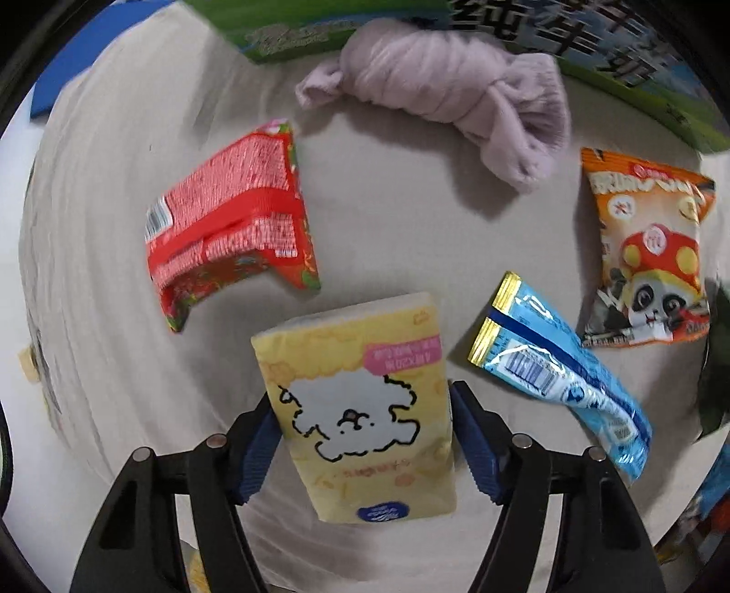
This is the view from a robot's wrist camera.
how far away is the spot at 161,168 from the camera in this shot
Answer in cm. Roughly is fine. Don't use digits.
ten centimetres
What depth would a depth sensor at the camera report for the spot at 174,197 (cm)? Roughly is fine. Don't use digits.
ten centimetres
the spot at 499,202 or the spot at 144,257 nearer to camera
the spot at 499,202
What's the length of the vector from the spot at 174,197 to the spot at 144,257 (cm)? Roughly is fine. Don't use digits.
four centimetres
